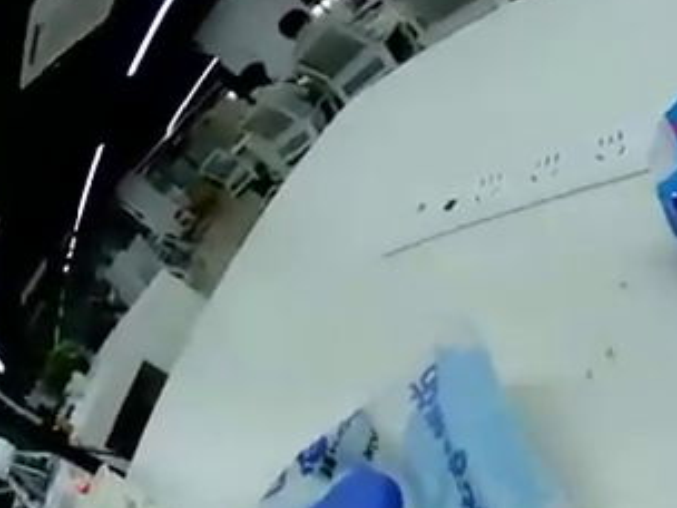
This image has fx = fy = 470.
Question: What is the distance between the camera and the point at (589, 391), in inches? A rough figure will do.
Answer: About 6 in

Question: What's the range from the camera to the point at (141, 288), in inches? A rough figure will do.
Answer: About 104 in

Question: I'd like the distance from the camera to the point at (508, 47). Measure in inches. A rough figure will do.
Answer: About 20 in

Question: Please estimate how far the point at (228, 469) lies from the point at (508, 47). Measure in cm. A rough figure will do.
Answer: About 52 cm

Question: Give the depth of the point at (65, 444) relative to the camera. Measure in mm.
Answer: About 776 mm

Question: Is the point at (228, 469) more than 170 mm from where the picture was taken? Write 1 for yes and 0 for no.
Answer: 1

